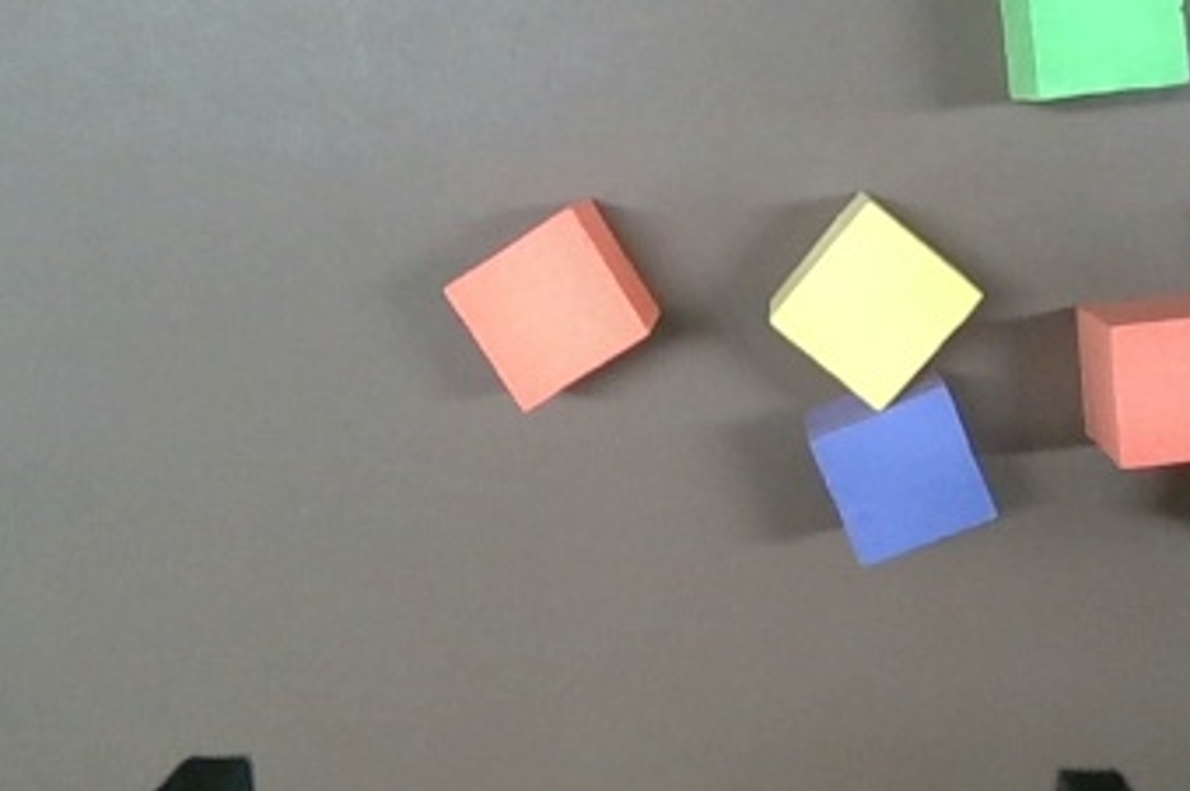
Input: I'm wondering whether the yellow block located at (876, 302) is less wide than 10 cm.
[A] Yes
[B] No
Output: A
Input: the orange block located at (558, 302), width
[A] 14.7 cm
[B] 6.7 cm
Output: B
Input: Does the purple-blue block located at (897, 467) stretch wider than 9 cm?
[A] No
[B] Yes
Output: A
